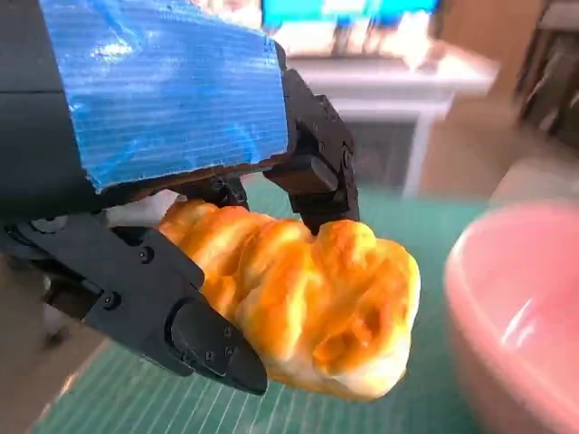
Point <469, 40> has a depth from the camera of 133.2 in.
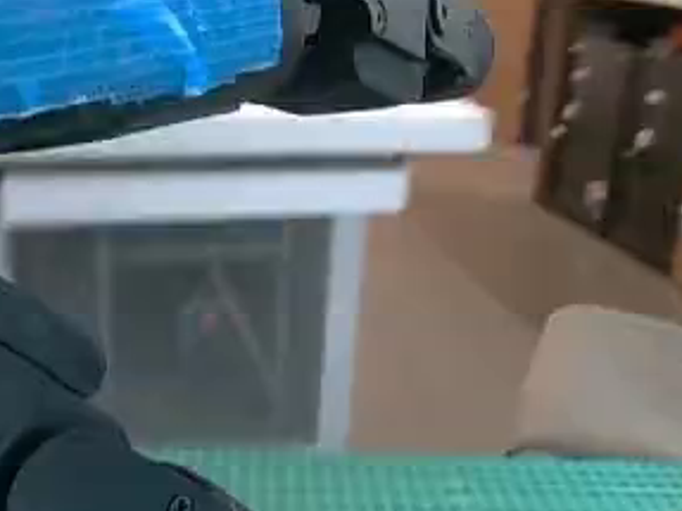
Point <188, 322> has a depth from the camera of 58.2 in.
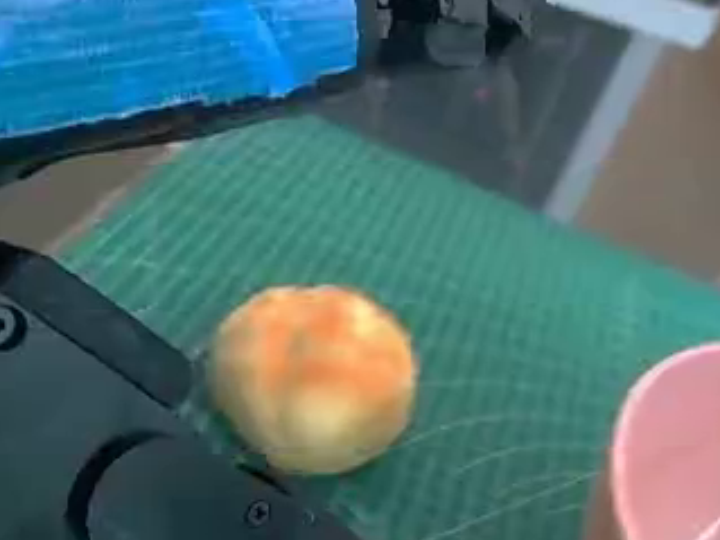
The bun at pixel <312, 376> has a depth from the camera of 12.3 in.
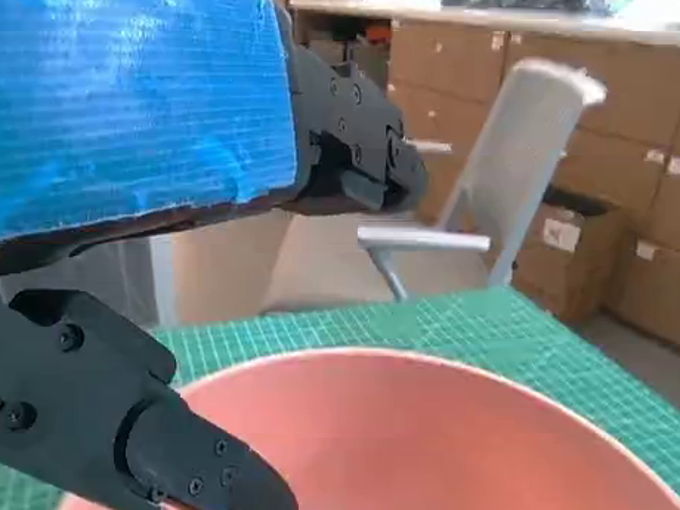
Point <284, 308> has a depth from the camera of 40.5 in.
